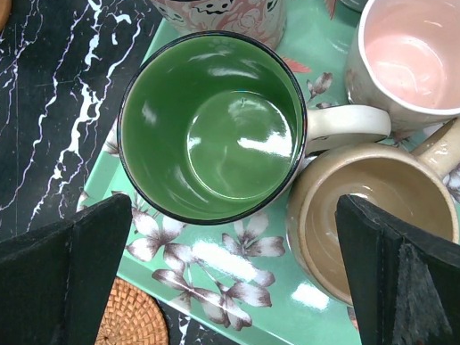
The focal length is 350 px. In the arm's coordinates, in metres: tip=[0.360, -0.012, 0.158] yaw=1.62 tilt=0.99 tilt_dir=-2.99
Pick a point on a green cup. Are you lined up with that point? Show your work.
Green cup: pixel (217, 131)
Spot straight below the gripper: (262, 198)
Offset right in the image ≈ -0.036 m
Offset up in the image ≈ 0.053 m
Image right, in the arm's axes = (cos(yaw), sin(yaw)) = (cos(1.62), sin(1.62)) = (-0.049, 0.999)
Image up, in the arm's axes = (-sin(yaw), cos(yaw)) = (-0.999, -0.049)
Move = offset right · image right + offset up · image up = -0.036 · (-0.049, 0.999) + 0.053 · (-0.999, -0.049) = (-0.051, -0.039) m
Target = tip + move = (0.360, -0.012) + (-0.051, -0.039) = (0.309, -0.051) m
Length of the move = √((-0.051)² + (-0.039)²) = 0.064 m
Lined up (within 0.02 m)? 0.064 ≥ 0.02, so no
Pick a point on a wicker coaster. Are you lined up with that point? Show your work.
Wicker coaster: pixel (131, 342)
Spot straight below the gripper: (262, 198)
Offset right in the image ≈ -0.112 m
Offset up in the image ≈ -0.121 m
Image right, in the arm's axes = (cos(yaw), sin(yaw)) = (cos(1.62), sin(1.62)) = (-0.049, 0.999)
Image up, in the arm's axes = (-sin(yaw), cos(yaw)) = (-0.999, -0.049)
Move = offset right · image right + offset up · image up = -0.112 · (-0.049, 0.999) + (-0.121) · (-0.999, -0.049) = (0.126, -0.106) m
Target = tip + move = (0.360, -0.012) + (0.126, -0.106) = (0.486, -0.118) m
Length of the move = √(0.126² + (-0.106)²) = 0.165 m
Lined up (within 0.02 m)? 0.165 ≥ 0.02, so no
